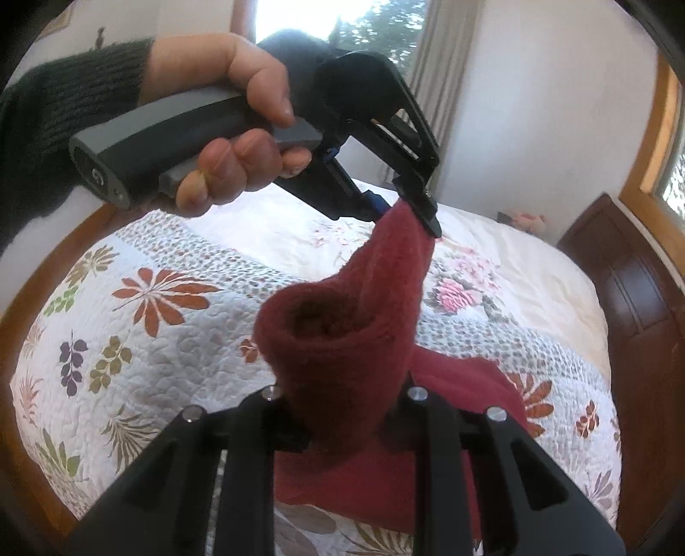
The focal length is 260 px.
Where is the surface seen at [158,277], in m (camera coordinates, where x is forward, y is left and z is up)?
(0.355, 0.309, 0.007)

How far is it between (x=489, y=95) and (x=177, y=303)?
1.805 meters

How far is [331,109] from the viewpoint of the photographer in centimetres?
12.9

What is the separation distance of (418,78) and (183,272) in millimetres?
1504

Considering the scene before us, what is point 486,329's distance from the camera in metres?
0.468

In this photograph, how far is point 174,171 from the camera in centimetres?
8.0

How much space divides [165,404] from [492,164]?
1913 mm

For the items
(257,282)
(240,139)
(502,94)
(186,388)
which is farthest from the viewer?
(502,94)

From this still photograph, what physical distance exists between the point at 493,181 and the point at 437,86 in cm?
74.6

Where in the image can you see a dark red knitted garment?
(343, 337)

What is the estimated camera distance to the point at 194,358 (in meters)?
0.284

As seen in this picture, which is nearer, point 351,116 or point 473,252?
point 351,116

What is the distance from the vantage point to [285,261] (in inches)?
29.39

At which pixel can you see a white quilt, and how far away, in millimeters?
[141, 341], 279 millimeters

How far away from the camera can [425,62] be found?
102.7 cm

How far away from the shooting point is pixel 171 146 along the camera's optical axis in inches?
2.95

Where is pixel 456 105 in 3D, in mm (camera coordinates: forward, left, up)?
(1237, -680, 1079)

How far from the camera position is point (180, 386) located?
0.858ft

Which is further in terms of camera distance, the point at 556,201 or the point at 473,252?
the point at 556,201
